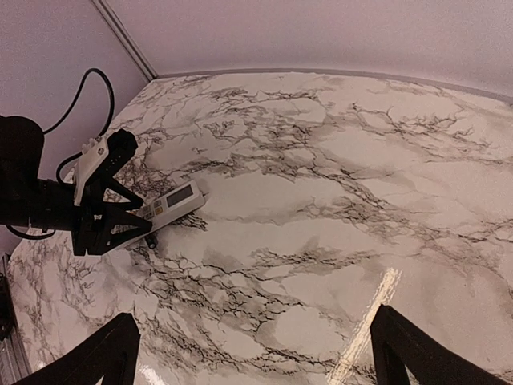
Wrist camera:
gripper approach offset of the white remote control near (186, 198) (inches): 9.7
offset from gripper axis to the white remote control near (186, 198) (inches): 3.3 to the left, 3.0 down
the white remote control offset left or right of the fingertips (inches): 3.3 to the left
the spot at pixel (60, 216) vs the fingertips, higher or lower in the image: higher
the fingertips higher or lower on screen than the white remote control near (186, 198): lower
